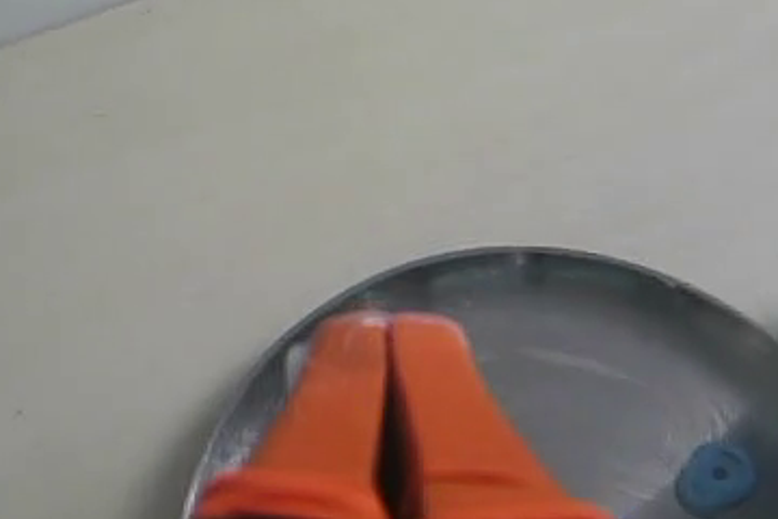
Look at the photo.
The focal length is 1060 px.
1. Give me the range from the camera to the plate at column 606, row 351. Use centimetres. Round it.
about 44 cm
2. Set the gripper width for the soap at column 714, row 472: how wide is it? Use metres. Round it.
about 0.03 m
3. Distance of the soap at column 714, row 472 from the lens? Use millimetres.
about 398 mm
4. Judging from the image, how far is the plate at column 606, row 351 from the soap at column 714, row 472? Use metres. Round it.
about 0.06 m
